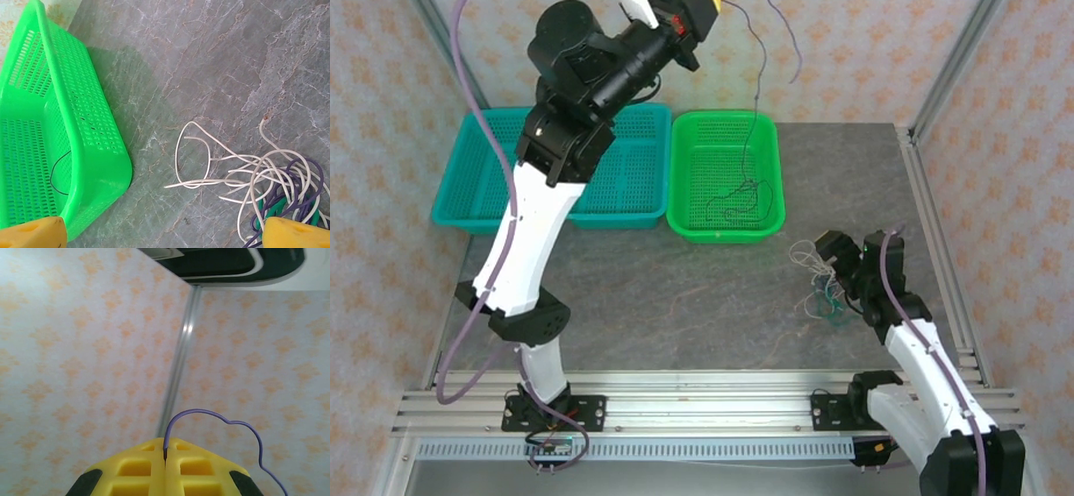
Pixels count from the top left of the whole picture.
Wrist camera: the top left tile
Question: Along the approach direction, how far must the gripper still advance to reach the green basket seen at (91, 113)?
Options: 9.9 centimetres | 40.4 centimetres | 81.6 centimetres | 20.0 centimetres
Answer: 20.0 centimetres

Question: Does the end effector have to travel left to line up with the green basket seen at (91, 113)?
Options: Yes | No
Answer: Yes

